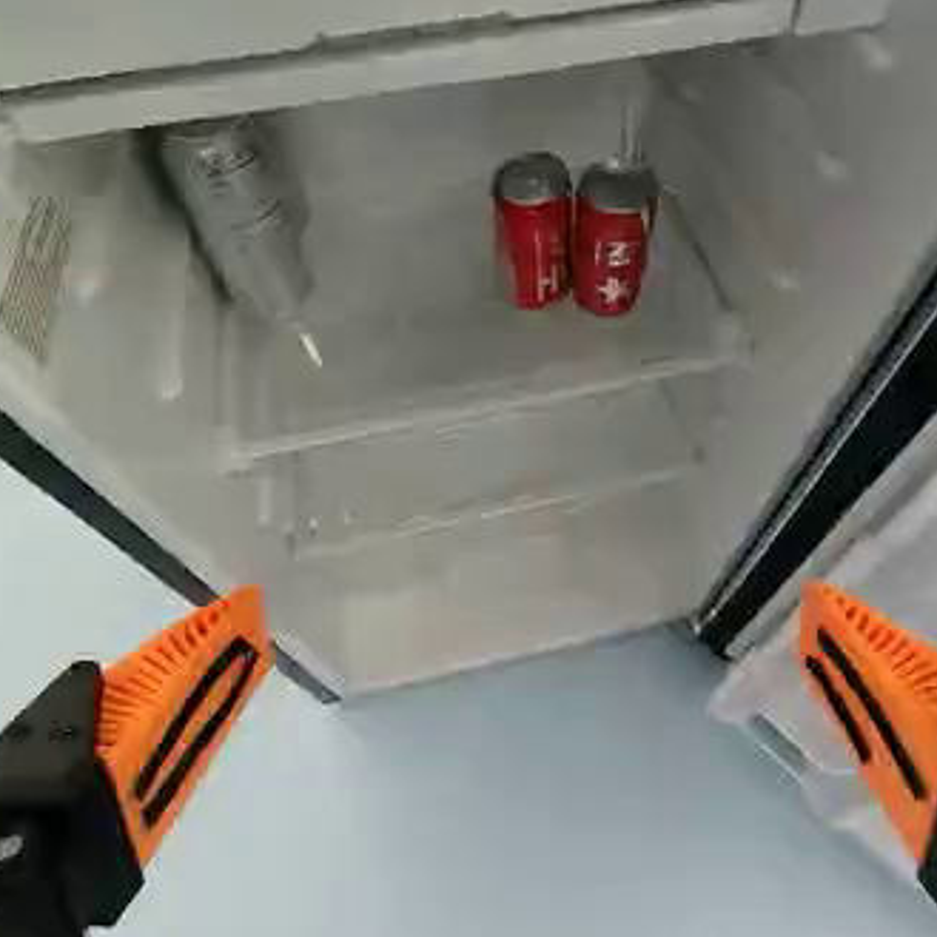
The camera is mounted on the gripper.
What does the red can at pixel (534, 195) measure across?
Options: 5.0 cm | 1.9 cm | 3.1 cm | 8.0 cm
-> 5.0 cm
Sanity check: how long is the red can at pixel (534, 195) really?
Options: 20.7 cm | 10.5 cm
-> 10.5 cm
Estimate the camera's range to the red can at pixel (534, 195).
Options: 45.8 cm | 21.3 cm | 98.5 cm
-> 45.8 cm
